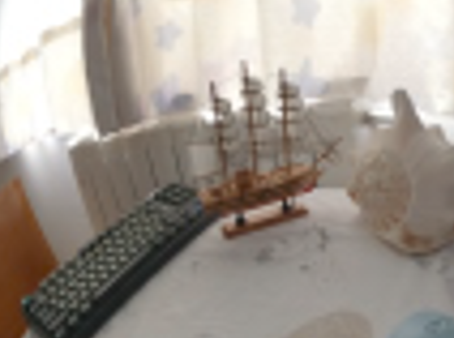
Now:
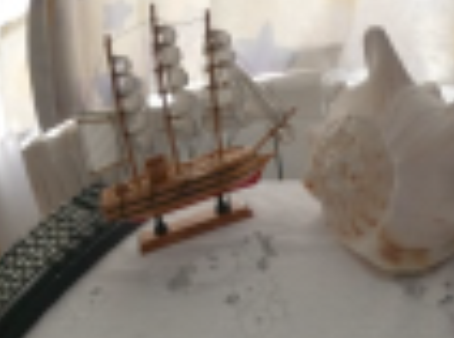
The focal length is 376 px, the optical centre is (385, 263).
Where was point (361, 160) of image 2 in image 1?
[390, 180]
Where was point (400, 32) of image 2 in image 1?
[414, 75]
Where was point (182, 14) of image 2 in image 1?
[234, 45]
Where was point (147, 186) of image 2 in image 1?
[236, 190]
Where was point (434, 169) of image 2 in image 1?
[437, 187]
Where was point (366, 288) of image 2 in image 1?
[392, 262]
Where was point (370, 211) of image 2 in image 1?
[395, 213]
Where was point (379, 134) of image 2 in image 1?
[402, 164]
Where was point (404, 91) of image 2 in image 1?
[419, 136]
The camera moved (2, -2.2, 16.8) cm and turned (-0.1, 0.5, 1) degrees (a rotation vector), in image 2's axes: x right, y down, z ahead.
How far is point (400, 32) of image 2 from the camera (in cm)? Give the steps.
Same point in image 1: (414, 75)
Lens distortion: too large to triangulate
Estimated depth ≈ 46.3 cm
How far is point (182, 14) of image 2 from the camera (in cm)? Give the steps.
Same point in image 1: (234, 45)
Lens distortion: too large to triangulate
Estimated depth ≈ 45.1 cm
